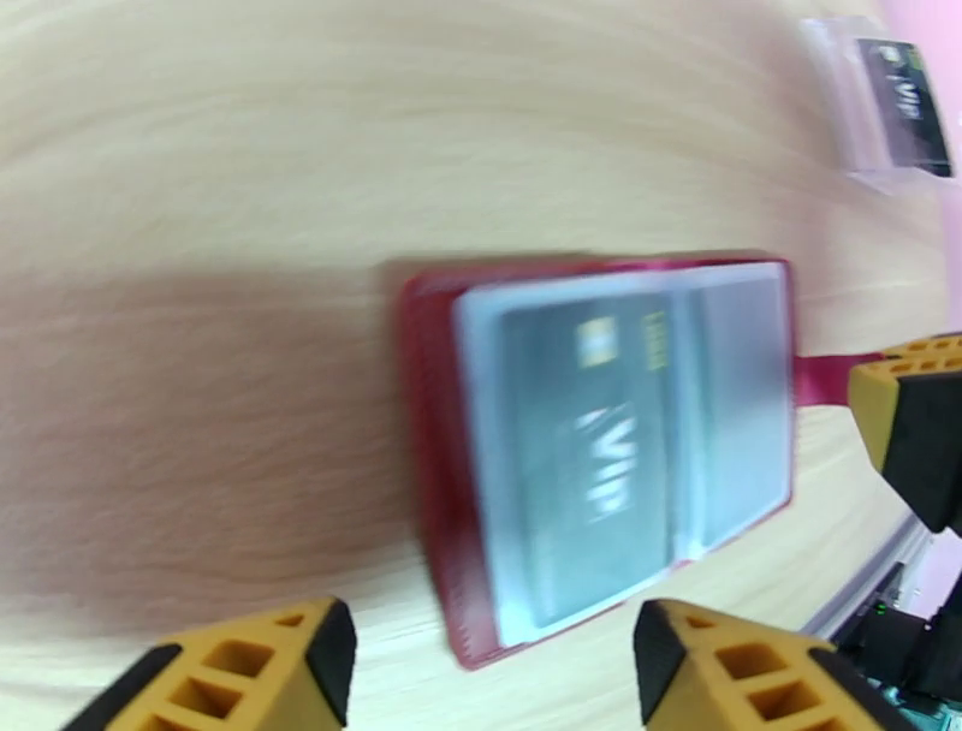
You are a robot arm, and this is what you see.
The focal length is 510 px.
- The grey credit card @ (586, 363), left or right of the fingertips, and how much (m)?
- right by 0.02 m
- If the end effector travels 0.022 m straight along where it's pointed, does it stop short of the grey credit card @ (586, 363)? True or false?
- true
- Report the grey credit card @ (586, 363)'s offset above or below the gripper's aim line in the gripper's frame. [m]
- up by 0.03 m
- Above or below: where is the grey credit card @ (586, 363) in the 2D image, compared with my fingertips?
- above
